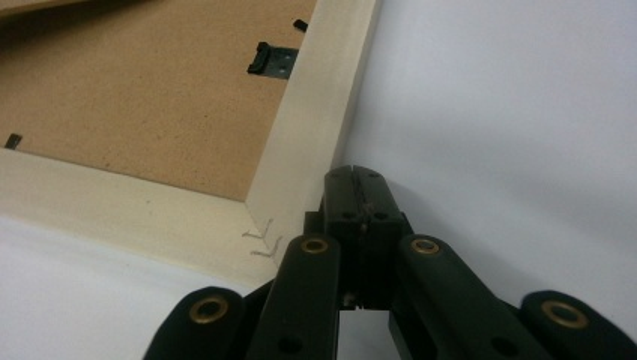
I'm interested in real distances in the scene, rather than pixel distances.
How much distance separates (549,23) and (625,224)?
8.8 cm

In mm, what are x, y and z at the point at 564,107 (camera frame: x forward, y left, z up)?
(124, -95, 28)

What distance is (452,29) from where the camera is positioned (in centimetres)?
14.5

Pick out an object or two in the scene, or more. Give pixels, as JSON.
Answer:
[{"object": "backing clips", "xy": [272, 60]}]

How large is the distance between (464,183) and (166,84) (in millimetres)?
140

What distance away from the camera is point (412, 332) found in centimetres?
6.8

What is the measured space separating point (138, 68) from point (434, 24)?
0.144 metres

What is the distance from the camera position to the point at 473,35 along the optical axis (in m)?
0.142

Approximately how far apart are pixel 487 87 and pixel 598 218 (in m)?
0.061

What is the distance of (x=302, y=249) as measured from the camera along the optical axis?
6.9 cm

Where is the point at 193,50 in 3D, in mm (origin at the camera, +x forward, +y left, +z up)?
(162, 62, 65)

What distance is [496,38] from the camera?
14.0 cm

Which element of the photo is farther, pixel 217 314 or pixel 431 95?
pixel 431 95

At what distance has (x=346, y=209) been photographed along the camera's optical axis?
7.9cm

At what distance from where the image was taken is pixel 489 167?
11.8cm

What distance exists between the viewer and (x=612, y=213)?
4.14 inches

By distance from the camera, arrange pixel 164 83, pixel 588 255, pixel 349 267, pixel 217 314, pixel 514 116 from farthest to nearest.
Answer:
pixel 164 83
pixel 514 116
pixel 588 255
pixel 349 267
pixel 217 314

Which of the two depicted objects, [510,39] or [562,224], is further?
[510,39]
